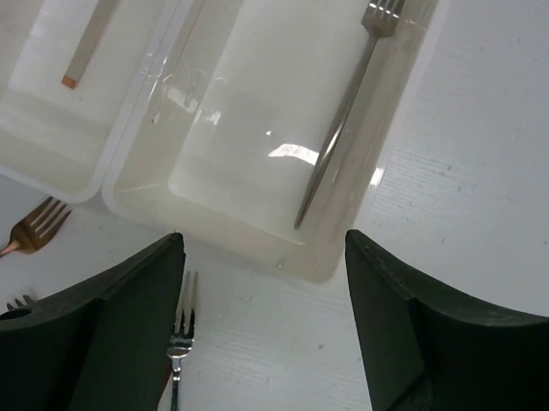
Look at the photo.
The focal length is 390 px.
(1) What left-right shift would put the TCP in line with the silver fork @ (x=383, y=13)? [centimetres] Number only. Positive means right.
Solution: 9.0
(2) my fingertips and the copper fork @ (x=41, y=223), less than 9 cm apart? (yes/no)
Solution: no
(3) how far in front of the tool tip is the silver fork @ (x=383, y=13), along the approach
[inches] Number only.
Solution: 8.7
